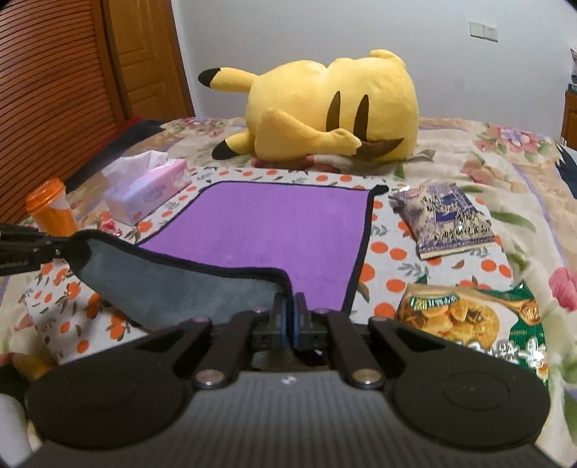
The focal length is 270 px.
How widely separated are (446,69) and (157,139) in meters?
1.461

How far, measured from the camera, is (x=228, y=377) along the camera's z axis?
55 millimetres

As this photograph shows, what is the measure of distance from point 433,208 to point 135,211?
1.505 feet

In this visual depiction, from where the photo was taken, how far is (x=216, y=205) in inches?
16.46

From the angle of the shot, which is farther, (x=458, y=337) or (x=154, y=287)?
(x=154, y=287)

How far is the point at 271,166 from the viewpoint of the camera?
0.568 meters

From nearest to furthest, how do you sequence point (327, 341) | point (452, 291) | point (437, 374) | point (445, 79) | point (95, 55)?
point (437, 374) < point (327, 341) < point (452, 291) < point (95, 55) < point (445, 79)

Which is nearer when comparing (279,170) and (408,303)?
(408,303)

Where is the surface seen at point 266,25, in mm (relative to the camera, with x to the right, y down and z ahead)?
(-145, -1308, 1260)

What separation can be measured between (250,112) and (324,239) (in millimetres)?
380

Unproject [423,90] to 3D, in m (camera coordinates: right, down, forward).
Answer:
(0.750, -0.822, 1.203)

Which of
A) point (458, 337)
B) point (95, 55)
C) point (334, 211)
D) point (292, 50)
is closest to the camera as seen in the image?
point (458, 337)

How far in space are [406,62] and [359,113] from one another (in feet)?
3.697

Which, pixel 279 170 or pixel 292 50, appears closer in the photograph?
pixel 279 170

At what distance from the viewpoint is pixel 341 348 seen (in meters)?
0.070

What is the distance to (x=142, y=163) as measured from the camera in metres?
0.429

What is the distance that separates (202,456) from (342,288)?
0.238m

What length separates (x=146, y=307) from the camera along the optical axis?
0.204m

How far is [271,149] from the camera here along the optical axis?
0.513 metres

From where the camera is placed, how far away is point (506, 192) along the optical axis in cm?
38.0

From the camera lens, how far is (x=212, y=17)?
130.0 centimetres

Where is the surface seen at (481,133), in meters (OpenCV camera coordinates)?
(0.566, -0.308, 0.596)

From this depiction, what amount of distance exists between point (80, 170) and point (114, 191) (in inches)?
17.87
